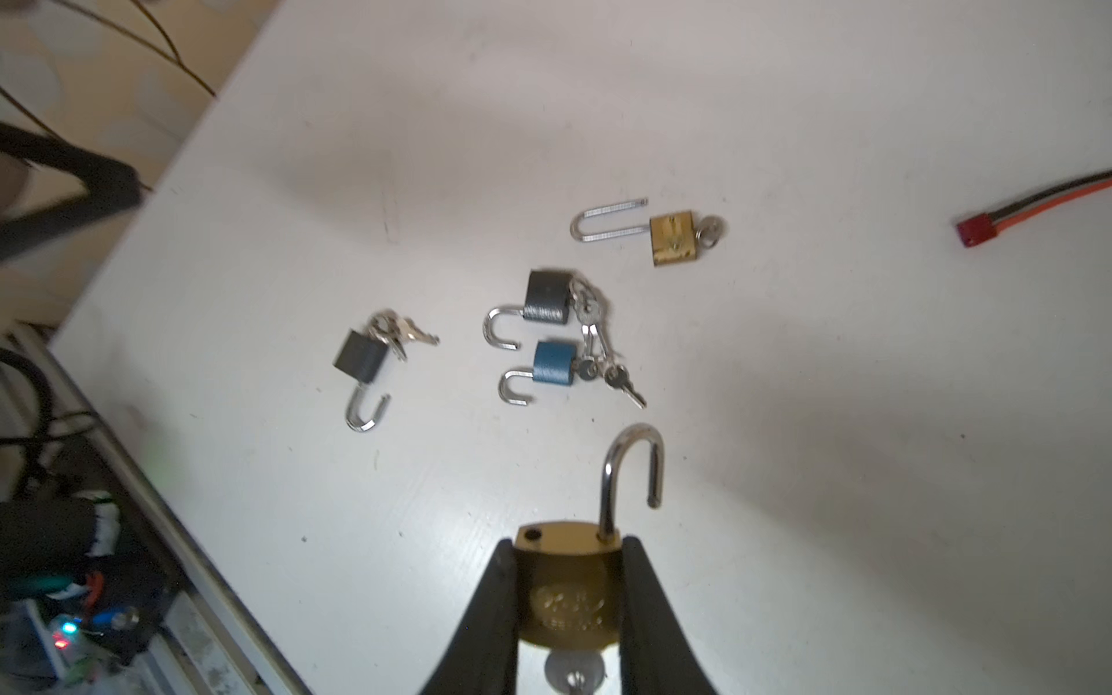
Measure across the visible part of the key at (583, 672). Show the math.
True span ≈ 1.4 cm
Edges: (544, 672), (606, 672)
Span in pixels = 606 − 544 = 62 px
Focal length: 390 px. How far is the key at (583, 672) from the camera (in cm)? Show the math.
Depth = focal length × true span / span in pixels = 390 × 1.4 / 62 = 8.8 cm
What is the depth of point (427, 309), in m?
0.287
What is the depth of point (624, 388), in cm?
23.2
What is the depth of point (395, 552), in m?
0.245
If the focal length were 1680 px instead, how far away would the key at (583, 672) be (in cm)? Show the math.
Depth = focal length × true span / span in pixels = 1680 × 1.4 / 62 = 37.9 cm
